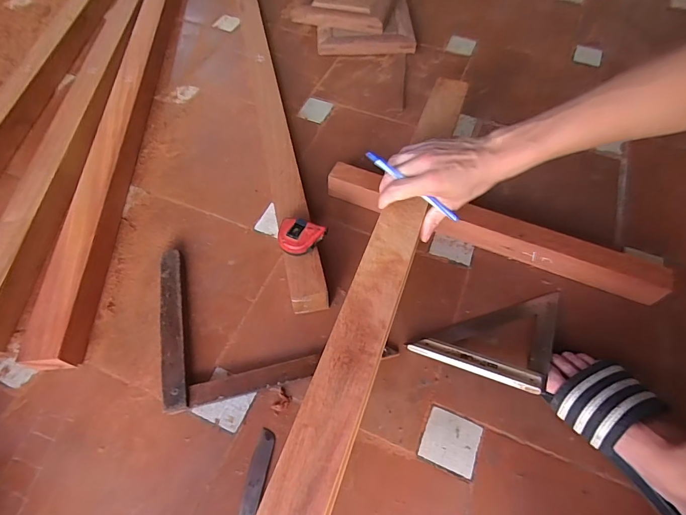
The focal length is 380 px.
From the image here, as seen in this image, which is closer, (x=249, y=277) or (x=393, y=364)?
(x=393, y=364)

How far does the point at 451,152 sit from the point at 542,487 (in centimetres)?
42.8

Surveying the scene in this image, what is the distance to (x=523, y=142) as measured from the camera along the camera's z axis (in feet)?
1.378

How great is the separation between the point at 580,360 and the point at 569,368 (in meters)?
0.023

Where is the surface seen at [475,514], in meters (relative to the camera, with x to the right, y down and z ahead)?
(0.160, 0.310, 0.461)

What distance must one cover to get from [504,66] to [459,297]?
65.2 cm

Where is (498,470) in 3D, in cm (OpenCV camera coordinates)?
(19.7, 27.1, 48.6)

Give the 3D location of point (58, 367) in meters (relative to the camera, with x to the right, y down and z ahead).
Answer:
(-0.402, 0.156, 0.539)

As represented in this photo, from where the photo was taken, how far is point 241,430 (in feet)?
1.680

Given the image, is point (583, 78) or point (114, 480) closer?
point (114, 480)

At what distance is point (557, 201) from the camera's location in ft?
2.548

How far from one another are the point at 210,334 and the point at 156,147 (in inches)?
17.31

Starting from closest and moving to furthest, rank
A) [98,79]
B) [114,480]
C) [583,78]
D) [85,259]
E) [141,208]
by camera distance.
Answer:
[114,480] → [85,259] → [141,208] → [98,79] → [583,78]

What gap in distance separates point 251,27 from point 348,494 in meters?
0.992

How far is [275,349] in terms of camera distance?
0.574 meters

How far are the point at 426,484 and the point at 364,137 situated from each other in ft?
2.112

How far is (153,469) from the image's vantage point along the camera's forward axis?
48.7 centimetres

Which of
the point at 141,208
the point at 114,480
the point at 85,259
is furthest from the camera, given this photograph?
the point at 141,208

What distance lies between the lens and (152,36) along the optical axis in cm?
90.7

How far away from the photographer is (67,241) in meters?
0.597

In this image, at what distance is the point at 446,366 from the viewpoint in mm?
550

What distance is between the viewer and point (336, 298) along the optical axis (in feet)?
2.003

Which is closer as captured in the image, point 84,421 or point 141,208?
point 84,421
